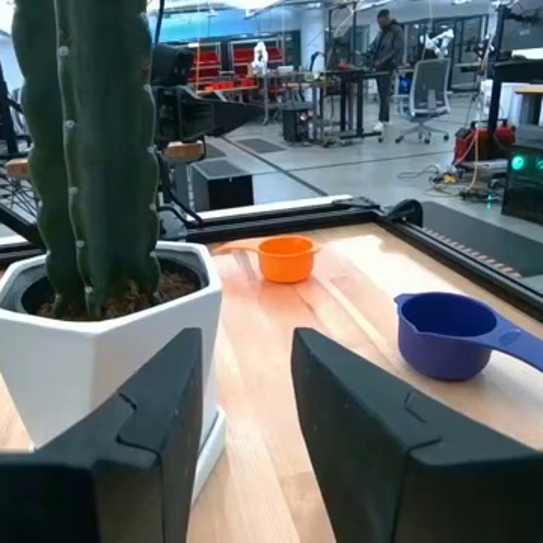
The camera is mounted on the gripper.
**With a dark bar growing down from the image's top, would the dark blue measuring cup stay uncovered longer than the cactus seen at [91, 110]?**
yes

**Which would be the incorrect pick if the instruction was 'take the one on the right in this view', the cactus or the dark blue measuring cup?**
the cactus

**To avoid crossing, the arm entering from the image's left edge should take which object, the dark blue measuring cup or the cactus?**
the cactus

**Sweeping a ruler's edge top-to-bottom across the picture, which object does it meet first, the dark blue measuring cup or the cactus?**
the cactus

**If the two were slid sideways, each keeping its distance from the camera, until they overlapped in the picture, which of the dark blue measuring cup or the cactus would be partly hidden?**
the dark blue measuring cup

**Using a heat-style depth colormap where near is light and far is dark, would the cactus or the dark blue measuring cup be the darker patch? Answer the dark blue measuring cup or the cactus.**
the dark blue measuring cup

